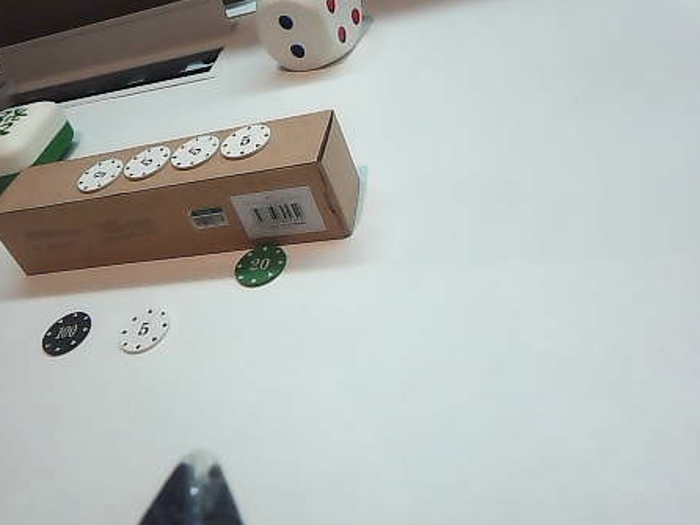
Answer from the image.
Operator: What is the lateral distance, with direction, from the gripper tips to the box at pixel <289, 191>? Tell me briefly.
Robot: 1.8 cm right or so.
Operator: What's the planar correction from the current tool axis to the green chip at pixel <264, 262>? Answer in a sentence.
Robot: In the tool frame, pointing the fingers straight at the green chip at pixel <264, 262> calls for a shift of 0.1 cm right and 22.8 cm down.
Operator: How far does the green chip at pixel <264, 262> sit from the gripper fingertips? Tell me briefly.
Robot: About 41.1 cm from the green chip at pixel <264, 262>.
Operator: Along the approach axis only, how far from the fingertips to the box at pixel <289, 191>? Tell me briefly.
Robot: Looks like 34.9 cm.
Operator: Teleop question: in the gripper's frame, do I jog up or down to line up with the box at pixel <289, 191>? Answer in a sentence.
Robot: To aim directly at the box at pixel <289, 191>, the end effector must shift, in its own frame, down.
